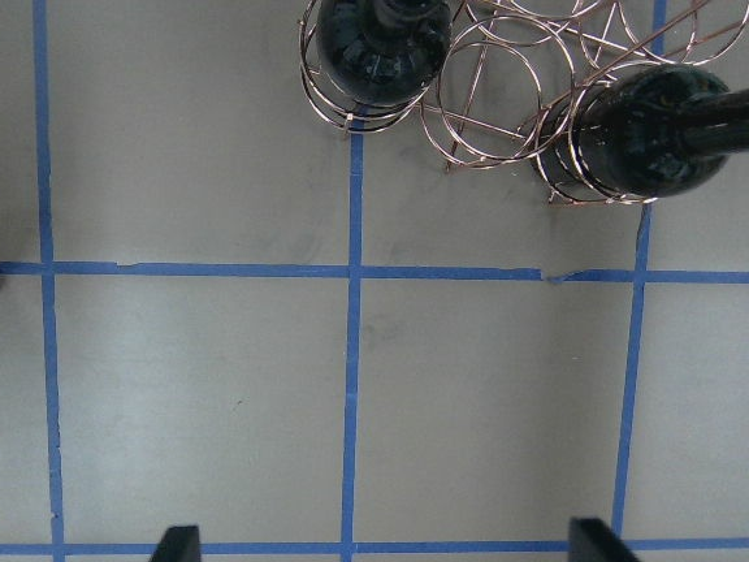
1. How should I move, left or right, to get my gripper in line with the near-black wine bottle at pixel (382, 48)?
Right.
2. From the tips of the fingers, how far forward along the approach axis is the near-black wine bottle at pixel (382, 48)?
About 14.8 centimetres along the axis.
